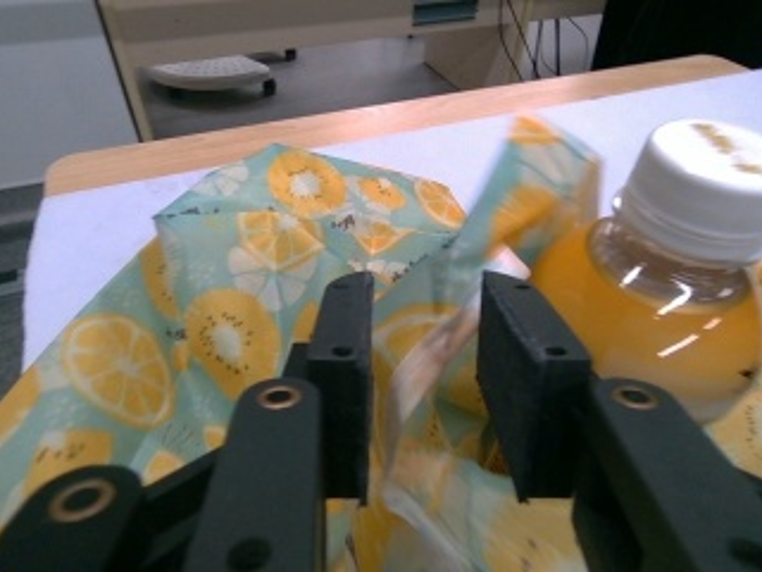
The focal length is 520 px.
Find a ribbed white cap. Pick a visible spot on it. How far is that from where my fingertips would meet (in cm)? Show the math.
Where the fingertips would meet: at (420, 295), depth ≈ 11.2 cm
Ribbed white cap: at (715, 179), depth ≈ 9.8 cm
Ahead = object depth − fingertip depth = 9.8 − 11.2 = -1.4 cm
Right of the fingertips ≈ 5.5 cm
Down from the fingertips ≈ -2.2 cm
Total distance = √(ahead² + right² + down²) = √((-1.4)² + 5.5² + (-2.2)²) = 6.1 cm
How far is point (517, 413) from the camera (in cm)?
8.1
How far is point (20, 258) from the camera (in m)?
1.234
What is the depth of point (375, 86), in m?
1.949
